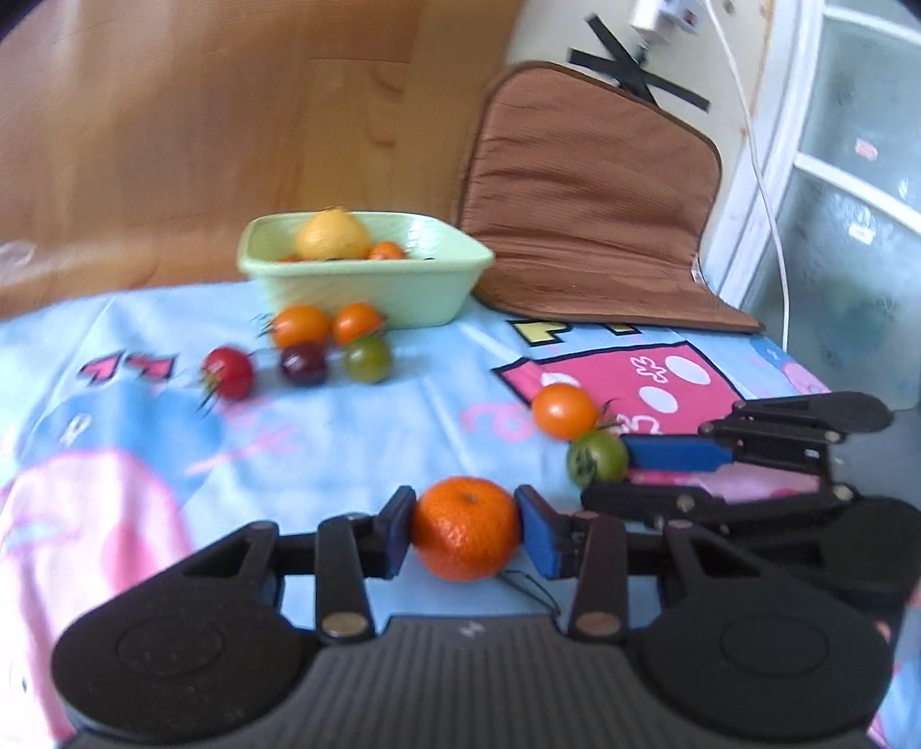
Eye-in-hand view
Edge to edge, how wide is the small orange mandarin? Around 3.5 cm across.
Can you see whether the green bowl or the small orange mandarin is farther from the camera? The green bowl is the more distant one.
